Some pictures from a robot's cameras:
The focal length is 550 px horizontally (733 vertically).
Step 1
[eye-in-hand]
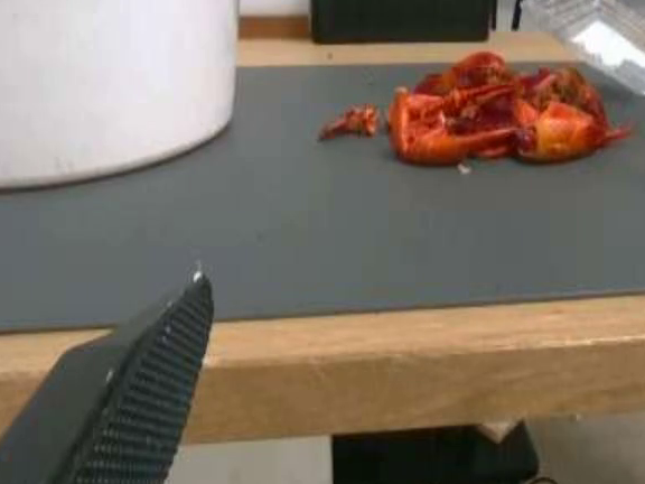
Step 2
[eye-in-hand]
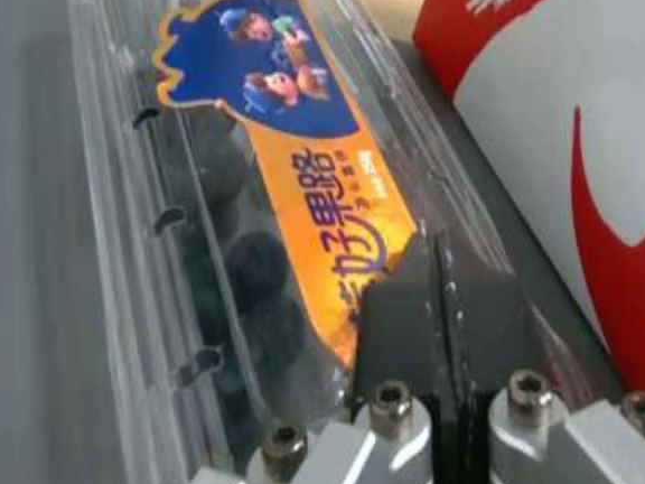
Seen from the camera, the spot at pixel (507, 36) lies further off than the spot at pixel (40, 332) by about 12.1 centimetres.
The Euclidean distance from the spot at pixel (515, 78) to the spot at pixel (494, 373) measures 18.6 centimetres.
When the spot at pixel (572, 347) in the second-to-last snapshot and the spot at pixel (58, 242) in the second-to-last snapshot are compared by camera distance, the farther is the spot at pixel (58, 242) in the second-to-last snapshot.
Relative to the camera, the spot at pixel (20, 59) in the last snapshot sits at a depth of 20.2 centimetres.
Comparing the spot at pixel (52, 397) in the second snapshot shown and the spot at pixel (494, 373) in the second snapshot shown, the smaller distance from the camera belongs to the spot at pixel (494, 373) in the second snapshot shown.
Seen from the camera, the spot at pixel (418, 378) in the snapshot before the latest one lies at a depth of 16.2 centimetres.
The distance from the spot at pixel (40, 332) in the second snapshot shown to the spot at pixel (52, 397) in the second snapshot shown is 1.5 centimetres.
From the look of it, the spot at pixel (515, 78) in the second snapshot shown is 25.5 centimetres from the camera.
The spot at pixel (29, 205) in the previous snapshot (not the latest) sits 26.6 centimetres from the camera.
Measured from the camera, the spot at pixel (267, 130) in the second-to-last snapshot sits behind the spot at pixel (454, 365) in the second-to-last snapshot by 19.3 centimetres.
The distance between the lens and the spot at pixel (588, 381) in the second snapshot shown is 19.4 centimetres.
